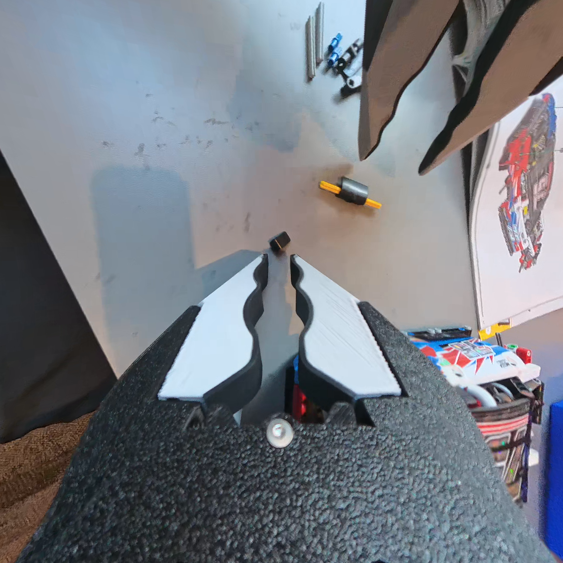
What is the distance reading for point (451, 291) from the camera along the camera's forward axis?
0.746 ft

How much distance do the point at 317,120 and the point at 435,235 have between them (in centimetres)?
14.5

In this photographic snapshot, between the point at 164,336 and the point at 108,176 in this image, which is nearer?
the point at 164,336

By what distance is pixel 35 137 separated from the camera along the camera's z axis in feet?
0.39

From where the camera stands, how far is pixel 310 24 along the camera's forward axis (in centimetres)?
16.4

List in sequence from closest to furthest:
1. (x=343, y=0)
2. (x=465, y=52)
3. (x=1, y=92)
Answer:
(x=1, y=92) < (x=343, y=0) < (x=465, y=52)

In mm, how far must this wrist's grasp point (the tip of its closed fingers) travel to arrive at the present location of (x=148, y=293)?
82

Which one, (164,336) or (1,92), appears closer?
(164,336)

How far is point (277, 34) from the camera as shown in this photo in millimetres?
160

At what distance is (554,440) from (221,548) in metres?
0.45

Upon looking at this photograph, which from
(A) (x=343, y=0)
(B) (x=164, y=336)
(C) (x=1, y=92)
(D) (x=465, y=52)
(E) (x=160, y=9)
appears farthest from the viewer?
(D) (x=465, y=52)

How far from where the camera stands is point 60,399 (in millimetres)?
210

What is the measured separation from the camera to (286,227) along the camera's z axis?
0.552ft

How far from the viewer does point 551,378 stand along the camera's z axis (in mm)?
292

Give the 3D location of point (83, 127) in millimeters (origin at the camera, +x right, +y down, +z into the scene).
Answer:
(-106, -82, 126)

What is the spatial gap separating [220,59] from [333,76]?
84 mm

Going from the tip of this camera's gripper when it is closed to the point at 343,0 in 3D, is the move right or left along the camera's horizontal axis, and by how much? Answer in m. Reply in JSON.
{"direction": "right", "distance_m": 0.047}

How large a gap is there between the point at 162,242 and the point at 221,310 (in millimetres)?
77

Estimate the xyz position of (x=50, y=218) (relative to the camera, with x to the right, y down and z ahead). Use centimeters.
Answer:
(-12.0, -3.3, 12.3)

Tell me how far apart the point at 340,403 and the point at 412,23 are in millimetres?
152

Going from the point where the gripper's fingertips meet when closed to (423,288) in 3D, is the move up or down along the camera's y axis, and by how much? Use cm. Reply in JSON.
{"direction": "down", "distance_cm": 2.1}

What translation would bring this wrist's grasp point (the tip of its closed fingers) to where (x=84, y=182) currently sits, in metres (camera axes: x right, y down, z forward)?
(-0.106, -0.039, -0.025)

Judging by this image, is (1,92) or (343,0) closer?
(1,92)

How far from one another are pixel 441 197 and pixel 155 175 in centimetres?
23.6

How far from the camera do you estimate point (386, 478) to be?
1.77 inches

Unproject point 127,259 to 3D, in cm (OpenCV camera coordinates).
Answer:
(-8.8, -1.2, 13.6)

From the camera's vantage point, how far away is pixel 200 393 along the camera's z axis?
0.06 metres
